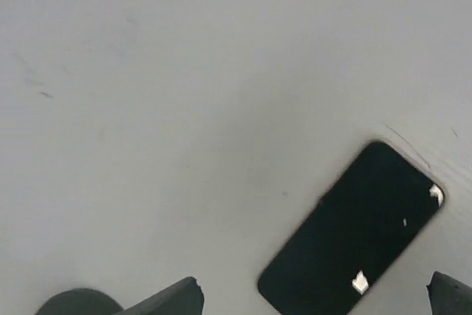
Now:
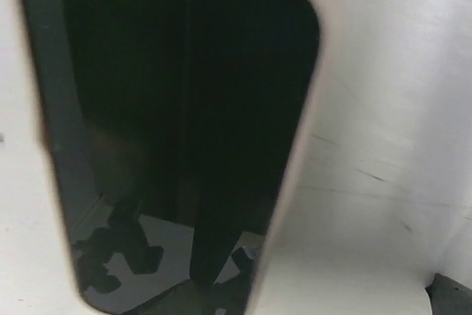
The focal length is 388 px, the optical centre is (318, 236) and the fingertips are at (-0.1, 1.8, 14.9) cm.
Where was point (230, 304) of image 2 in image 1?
[334, 311]
